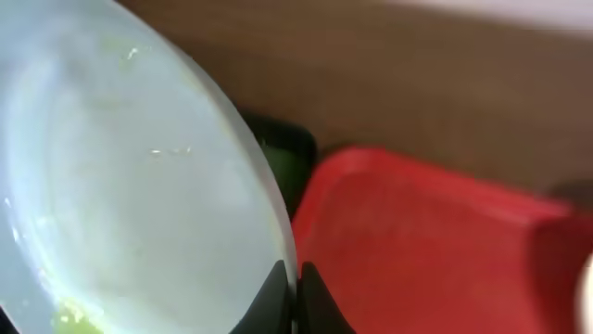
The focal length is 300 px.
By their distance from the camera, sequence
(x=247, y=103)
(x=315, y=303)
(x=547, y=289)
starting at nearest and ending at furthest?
(x=315, y=303), (x=547, y=289), (x=247, y=103)

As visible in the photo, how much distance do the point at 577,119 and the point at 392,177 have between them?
0.200m

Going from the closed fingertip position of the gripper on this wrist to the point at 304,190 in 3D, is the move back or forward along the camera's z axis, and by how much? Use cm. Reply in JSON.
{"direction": "forward", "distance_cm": 17.3}

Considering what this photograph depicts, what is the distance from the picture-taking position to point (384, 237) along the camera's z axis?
25.2 centimetres

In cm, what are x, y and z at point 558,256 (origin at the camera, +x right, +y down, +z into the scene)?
(20.9, 7.2, 23.6)

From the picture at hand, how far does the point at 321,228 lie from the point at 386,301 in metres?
0.075

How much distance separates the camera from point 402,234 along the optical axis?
9.95 inches

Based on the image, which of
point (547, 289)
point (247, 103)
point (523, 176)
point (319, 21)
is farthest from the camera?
point (319, 21)

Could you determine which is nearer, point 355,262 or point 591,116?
point 355,262

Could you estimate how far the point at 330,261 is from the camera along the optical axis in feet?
0.807

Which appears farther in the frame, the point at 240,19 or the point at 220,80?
the point at 240,19

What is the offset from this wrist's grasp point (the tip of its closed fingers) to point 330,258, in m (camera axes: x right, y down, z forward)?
(0.030, 0.041, 0.152)

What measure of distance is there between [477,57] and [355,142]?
0.185m

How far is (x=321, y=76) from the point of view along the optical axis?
0.346m

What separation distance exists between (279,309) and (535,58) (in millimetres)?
415

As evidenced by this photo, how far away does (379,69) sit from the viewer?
345mm

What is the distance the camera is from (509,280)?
0.230 metres

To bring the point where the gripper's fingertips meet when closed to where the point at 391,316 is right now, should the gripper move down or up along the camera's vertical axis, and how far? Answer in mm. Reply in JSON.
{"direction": "down", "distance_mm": 78}

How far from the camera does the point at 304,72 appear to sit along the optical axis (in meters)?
0.351

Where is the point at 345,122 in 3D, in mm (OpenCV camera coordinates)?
(53, -46, 314)

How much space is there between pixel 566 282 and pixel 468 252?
0.230 feet

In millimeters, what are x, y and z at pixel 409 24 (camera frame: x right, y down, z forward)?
(146, -178, 377)

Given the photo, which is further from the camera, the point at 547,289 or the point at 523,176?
the point at 523,176

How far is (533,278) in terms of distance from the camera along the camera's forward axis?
0.229 m

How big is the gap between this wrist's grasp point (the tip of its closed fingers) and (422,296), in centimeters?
17.9

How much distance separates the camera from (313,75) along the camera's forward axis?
0.347 m

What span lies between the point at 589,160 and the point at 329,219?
24.6 cm
